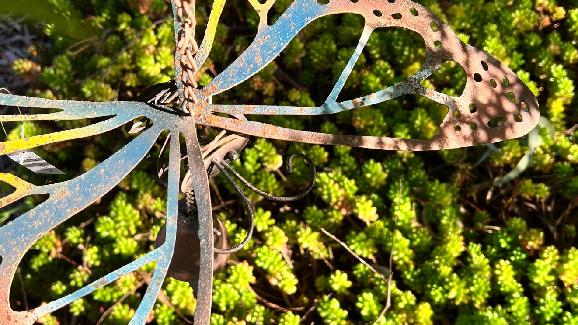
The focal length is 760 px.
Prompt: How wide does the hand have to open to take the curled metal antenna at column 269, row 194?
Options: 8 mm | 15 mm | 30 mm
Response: 30 mm

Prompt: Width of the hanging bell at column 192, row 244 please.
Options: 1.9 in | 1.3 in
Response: 1.9 in

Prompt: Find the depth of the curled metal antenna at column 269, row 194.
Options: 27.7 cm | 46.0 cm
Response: 46.0 cm

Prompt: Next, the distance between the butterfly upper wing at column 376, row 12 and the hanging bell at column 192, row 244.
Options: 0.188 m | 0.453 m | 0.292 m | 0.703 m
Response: 0.188 m

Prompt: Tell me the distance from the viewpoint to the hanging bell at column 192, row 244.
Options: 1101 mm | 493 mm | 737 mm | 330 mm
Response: 493 mm

